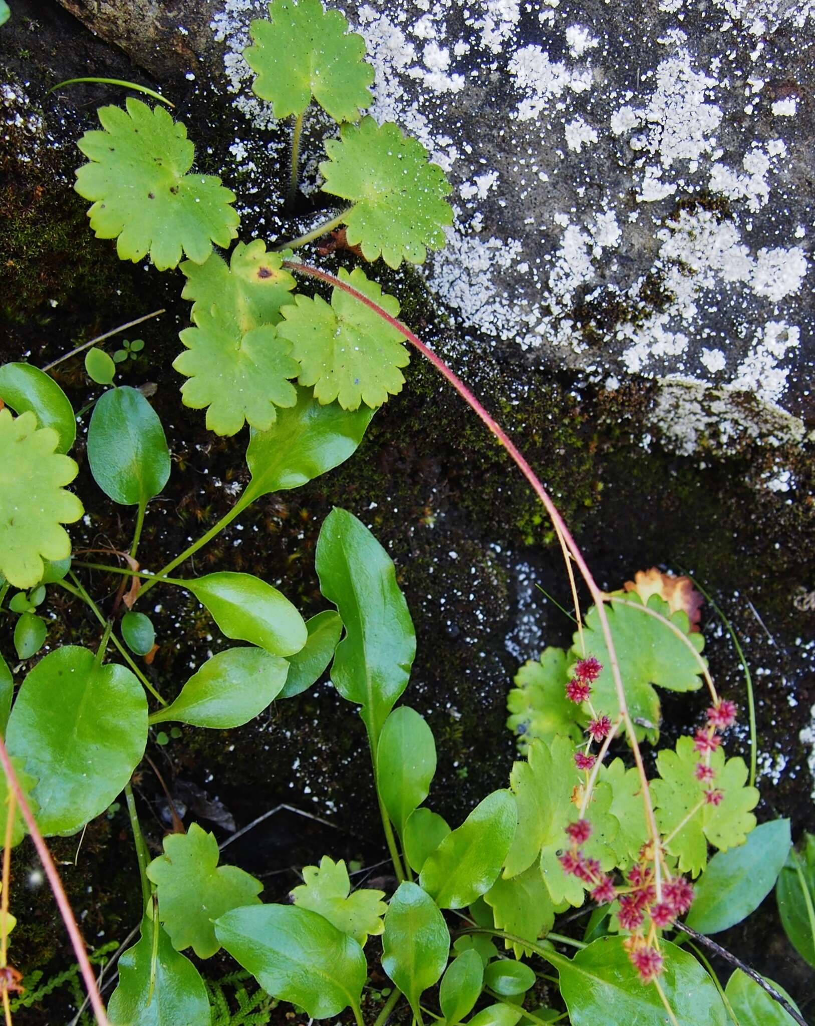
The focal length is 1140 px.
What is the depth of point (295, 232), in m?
0.26
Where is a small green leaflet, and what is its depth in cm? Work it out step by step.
Position in the image: (151, 189)
Edges: (97, 111), (206, 257)
Apparent size = √((206 - 97)² + (257 - 111)²) = 182 px
True size ≈ 3.7 cm
Depth = focal length · true size / apparent size = 1140 · 3.7 / 182 = 23.2 cm
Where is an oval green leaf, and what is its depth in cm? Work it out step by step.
Position in the image: (364, 616)
Edges: (344, 510), (374, 744)
Apparent size = √((374 - 344)² + (744 - 510)²) = 236 px
True size ≈ 5.5 cm
Depth = focal length · true size / apparent size = 1140 · 5.5 / 236 = 26.6 cm
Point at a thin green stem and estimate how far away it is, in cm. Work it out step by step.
Position in the image: (139, 843)
Edges: (128, 781), (146, 910)
Apparent size = √((146 - 128)² + (910 - 781)²) = 130 px
True size ≈ 3.0 cm
Depth = focal length · true size / apparent size = 1140 · 3.0 / 130 = 26.3 cm
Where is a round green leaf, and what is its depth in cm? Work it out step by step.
Position in the image: (78, 736)
Edges: (70, 832), (84, 650)
Apparent size = √((84 - 70)² + (832 - 650)²) = 183 px
True size ≈ 3.8 cm
Depth = focal length · true size / apparent size = 1140 · 3.8 / 183 = 23.7 cm
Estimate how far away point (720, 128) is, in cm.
26.0
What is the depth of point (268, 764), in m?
0.28
